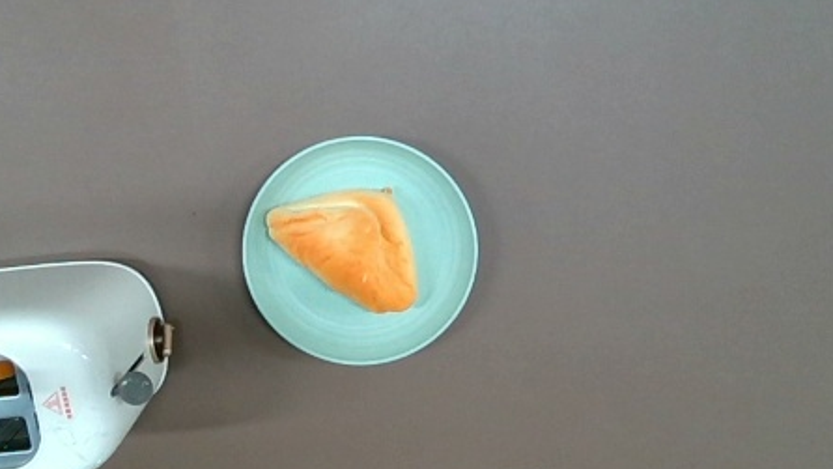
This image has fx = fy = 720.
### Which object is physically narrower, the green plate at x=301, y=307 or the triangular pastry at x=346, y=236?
The triangular pastry

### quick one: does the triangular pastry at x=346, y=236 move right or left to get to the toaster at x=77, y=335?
Left

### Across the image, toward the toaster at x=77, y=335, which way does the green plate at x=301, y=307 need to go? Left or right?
Left

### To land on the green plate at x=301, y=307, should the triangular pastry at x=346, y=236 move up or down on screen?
Down

